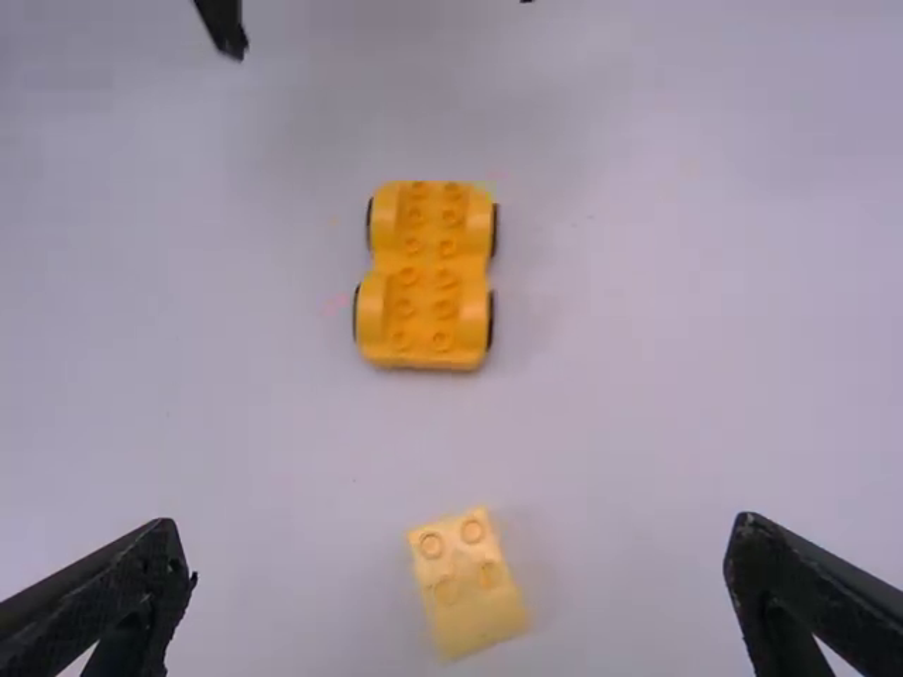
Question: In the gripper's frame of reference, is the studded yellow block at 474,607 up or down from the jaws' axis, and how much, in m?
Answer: Down 0.096 m.

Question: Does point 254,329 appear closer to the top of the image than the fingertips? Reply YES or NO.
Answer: YES.

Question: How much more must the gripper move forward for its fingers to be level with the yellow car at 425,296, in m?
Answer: About 0.158 m.

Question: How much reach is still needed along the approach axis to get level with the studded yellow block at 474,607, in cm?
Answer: About 6.5 cm.

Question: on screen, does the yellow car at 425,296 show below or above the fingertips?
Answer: Above.

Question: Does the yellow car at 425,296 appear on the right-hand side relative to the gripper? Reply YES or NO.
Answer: NO.

